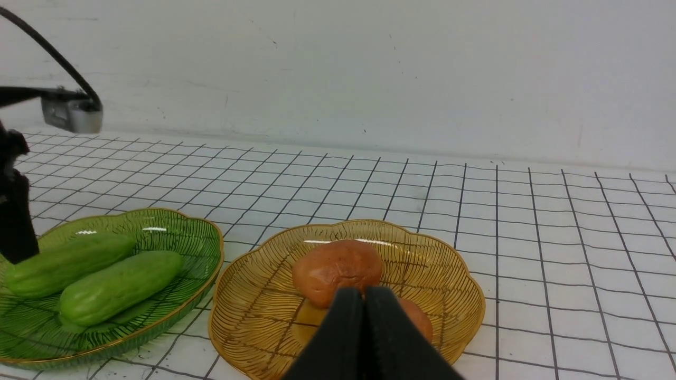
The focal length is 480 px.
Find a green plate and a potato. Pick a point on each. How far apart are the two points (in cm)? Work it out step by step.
Green plate: pixel (43, 344), depth ≈ 46.4 cm
Potato: pixel (341, 264), depth ≈ 46.7 cm
Difference in the image plane ≈ 29.8 cm
Depth difference = 46.7 − 46.4 = 0.3 cm
Straight-line distance = √(difference in the image plane² + depth difference²) = √(29.8² + 0.3²) = 29.8 cm
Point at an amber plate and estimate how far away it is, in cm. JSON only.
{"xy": [264, 320], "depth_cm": 48.0}
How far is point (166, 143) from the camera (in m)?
0.955
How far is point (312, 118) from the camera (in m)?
0.871
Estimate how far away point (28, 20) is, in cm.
94.6
